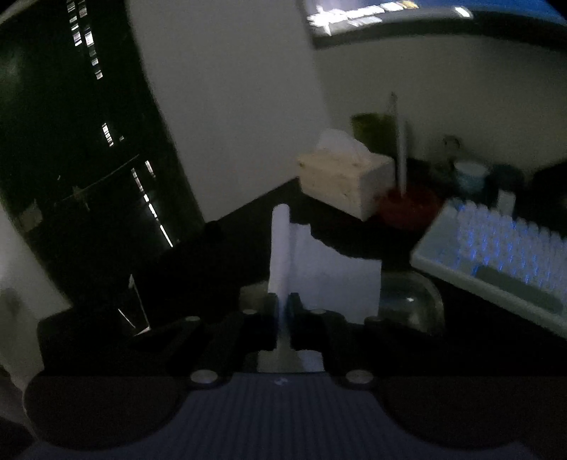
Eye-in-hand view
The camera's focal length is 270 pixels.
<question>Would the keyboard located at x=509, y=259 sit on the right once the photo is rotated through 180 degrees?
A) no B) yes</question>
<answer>A)</answer>
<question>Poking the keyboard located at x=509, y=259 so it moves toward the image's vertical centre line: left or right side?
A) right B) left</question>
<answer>A)</answer>
